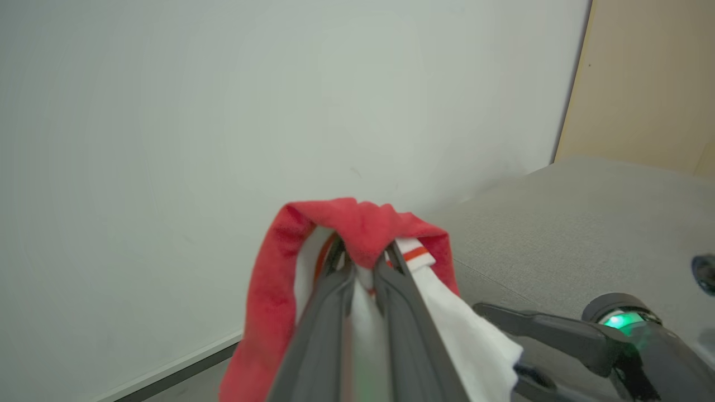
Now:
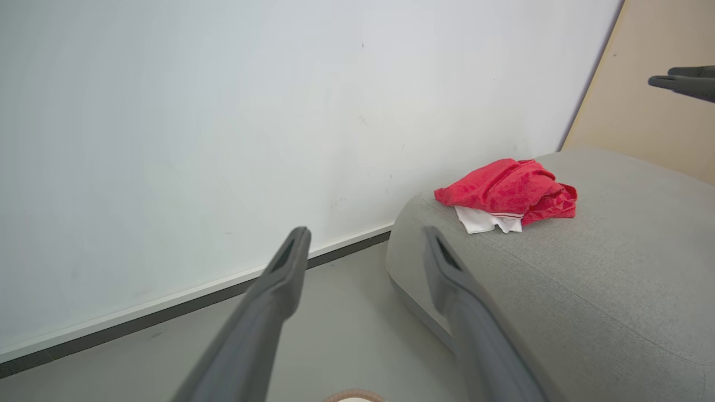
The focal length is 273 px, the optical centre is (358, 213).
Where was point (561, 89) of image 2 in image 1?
[542, 103]
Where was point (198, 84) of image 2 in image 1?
[201, 165]
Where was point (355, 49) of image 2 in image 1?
[336, 110]
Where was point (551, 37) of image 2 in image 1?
[521, 61]
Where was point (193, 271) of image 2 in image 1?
[212, 327]
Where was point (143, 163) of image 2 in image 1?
[160, 238]
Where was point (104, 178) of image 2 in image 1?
[129, 256]
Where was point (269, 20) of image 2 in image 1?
[257, 101]
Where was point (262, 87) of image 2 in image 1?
[257, 157]
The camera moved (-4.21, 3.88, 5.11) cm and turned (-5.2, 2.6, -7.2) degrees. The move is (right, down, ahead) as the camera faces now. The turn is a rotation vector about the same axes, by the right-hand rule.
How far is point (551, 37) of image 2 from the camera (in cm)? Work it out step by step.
In image 1: (521, 61)
Lens distortion: too large to triangulate
Depth by eye: about 96.7 cm
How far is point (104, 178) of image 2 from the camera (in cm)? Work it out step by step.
In image 1: (129, 256)
Lens distortion: too large to triangulate
Depth by eye: about 44.8 cm
